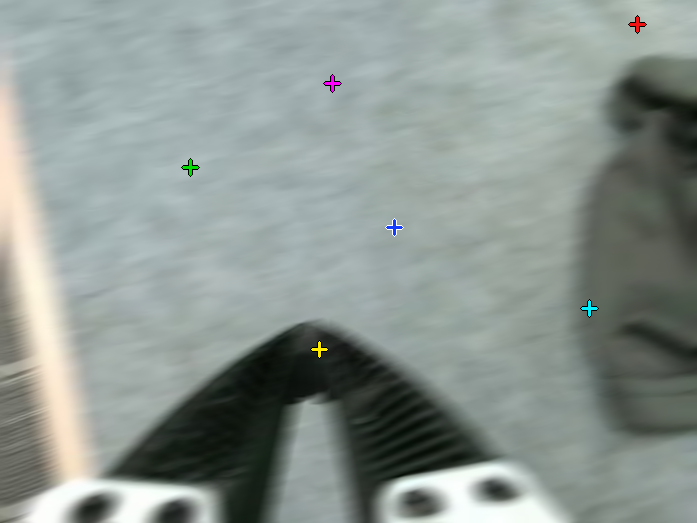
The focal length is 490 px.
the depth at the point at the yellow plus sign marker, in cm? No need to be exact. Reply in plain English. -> It's roughly 12 cm from the lens.
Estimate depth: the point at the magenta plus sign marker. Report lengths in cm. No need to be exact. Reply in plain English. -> It's roughly 23 cm from the lens.
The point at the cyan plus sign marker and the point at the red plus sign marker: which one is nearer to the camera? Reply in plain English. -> The point at the cyan plus sign marker is closer.
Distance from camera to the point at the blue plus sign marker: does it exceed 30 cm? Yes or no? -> no
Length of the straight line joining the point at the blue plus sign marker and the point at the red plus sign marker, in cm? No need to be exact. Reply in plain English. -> That's roughly 15 cm.
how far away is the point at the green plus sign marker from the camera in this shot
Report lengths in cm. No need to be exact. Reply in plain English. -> The camera is 23 cm from the point at the green plus sign marker.
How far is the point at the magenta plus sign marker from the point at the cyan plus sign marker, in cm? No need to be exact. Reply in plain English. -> ~15 cm
